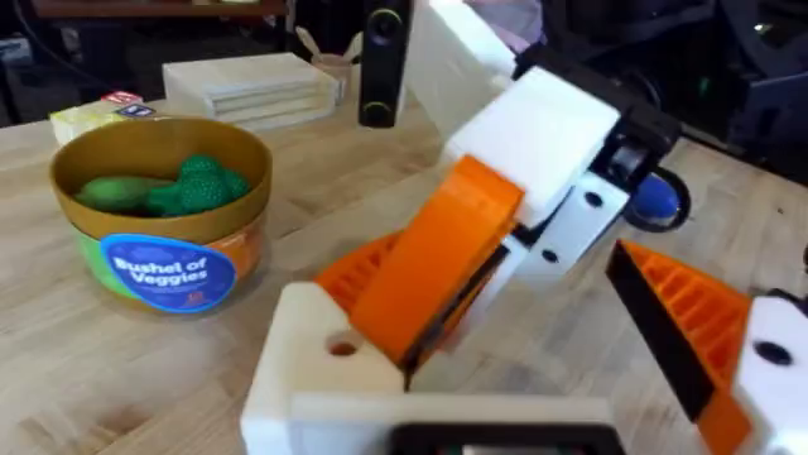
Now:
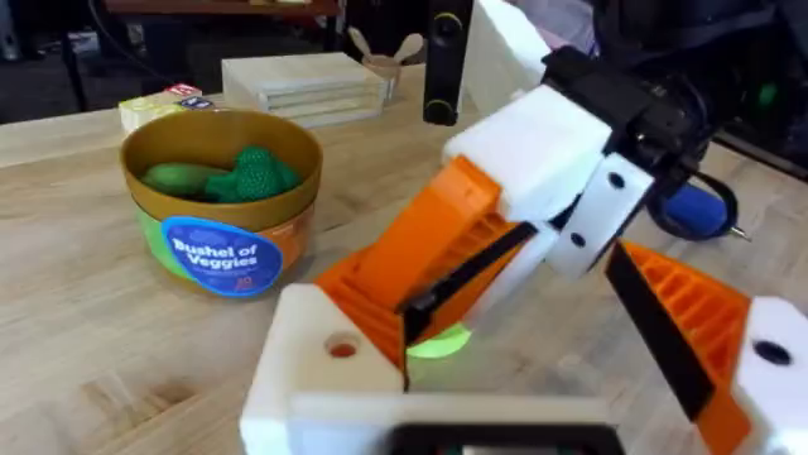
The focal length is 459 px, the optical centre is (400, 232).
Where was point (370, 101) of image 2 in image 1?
[321, 101]
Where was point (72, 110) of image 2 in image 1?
[5, 122]
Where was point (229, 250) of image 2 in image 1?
[176, 266]
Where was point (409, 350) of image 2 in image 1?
hidden
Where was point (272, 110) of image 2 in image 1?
[218, 115]
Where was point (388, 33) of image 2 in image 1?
[337, 32]
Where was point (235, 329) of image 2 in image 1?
[188, 347]
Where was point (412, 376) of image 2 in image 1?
hidden
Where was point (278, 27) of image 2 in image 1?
[225, 27]
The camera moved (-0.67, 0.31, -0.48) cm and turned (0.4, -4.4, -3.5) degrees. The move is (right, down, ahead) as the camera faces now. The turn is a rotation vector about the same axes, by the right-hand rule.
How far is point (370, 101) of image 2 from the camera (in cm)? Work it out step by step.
Match in image 1: (321, 101)
Lens distortion: small
Without the rotation = (321, 101) rotated by (-0.4, 4.4, 3.5) degrees = (365, 102)
Parallax in x = 365 - 370 = -5 px, too small to triangulate
Depth by eye: about 65.3 cm
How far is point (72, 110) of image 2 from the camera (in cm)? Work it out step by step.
Match in image 1: (5, 122)
Lens distortion: small
Without the rotation = (5, 122) rotated by (-0.4, 4.4, 3.5) degrees = (70, 110)
Parallax in x = 70 - 72 = -2 px, too small to triangulate
Depth by eye: about 202.0 cm
